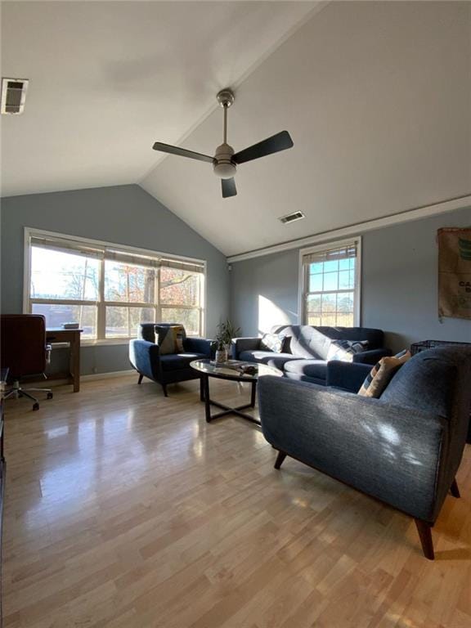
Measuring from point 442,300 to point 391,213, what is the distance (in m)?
1.31

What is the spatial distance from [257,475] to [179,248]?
14.0 feet

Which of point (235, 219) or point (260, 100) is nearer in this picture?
point (260, 100)

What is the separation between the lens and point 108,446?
2031mm

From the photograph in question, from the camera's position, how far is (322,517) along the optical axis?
53.4 inches

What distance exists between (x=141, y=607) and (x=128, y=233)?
4.45 m

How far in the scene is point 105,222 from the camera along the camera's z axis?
4.14 m

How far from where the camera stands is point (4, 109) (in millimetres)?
1937

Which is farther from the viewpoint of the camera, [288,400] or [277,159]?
[277,159]

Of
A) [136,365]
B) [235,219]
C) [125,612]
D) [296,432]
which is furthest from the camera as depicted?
[235,219]

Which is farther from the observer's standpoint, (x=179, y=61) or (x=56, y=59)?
(x=179, y=61)

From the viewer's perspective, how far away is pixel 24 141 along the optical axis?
7.69 feet

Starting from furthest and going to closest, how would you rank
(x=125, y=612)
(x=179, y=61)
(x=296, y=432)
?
1. (x=179, y=61)
2. (x=296, y=432)
3. (x=125, y=612)

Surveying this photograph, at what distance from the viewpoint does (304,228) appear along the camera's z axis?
14.2 feet

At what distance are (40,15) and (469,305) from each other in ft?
14.0

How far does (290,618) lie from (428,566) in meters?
0.64

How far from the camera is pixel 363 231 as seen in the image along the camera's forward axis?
383 centimetres

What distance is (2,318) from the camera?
2.62 metres

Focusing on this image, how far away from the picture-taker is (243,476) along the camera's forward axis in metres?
1.68

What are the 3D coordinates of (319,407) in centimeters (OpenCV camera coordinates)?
(45, 50, 139)

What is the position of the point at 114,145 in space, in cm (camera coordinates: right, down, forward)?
(-139, -192, 297)

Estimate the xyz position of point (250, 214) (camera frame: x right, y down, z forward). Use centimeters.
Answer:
(26, -169, 443)

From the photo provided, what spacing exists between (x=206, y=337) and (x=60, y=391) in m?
2.78
